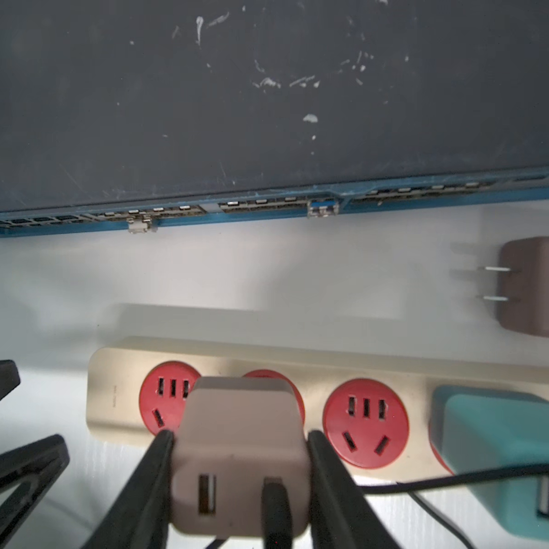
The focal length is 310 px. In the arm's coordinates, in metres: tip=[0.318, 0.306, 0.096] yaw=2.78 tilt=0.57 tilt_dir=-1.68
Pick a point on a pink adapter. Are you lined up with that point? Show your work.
Pink adapter: pixel (239, 413)
Spot straight below the gripper: (240, 446)
Offset right in the image ≈ -0.001 m
Offset up in the image ≈ 0.007 m
Image right, in the arm's axes = (cos(yaw), sin(yaw)) = (cos(2.78), sin(2.78)) = (-0.935, 0.354)
Image up, in the arm's axes = (-sin(yaw), cos(yaw)) = (-0.354, -0.935)
Move = offset right × image right + offset up × image up = -0.001 × (-0.935, 0.354) + 0.007 × (-0.354, -0.935) = (-0.002, -0.007) m
Target = tip + move = (0.318, 0.306) + (-0.002, -0.007) = (0.316, 0.299) m
Distance to move = √((-0.002)² + (-0.007)²) = 0.007 m
Lined up (within 0.02 m)? 0.007 < 0.02, so yes
